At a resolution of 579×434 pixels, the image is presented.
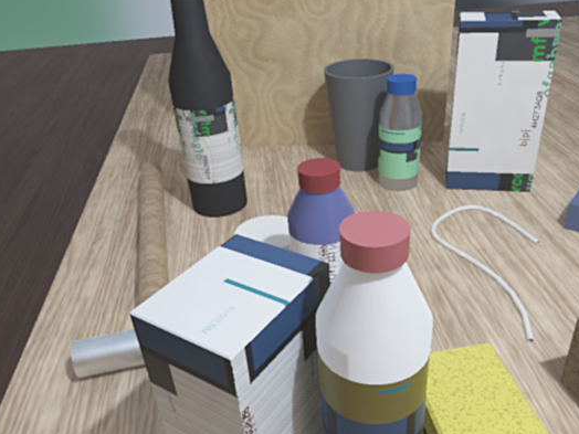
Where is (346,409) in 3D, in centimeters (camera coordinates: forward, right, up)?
(25.9, 2.7, -9.2)

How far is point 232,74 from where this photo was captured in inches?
27.58

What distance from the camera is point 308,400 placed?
301mm

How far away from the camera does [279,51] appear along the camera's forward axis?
2.233 ft

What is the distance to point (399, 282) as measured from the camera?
0.235 m

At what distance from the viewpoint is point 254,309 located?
0.832 ft

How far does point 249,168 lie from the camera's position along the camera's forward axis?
68.8cm

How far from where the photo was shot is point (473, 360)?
0.344m

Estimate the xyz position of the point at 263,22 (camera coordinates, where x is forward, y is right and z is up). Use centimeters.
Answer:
(66.6, -3.0, 22.6)

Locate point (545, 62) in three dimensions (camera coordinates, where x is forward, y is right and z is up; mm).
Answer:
(518, 238, 143)

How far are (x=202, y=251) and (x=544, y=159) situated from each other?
0.413 m

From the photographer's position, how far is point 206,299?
0.263m

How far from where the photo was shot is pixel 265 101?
713 mm
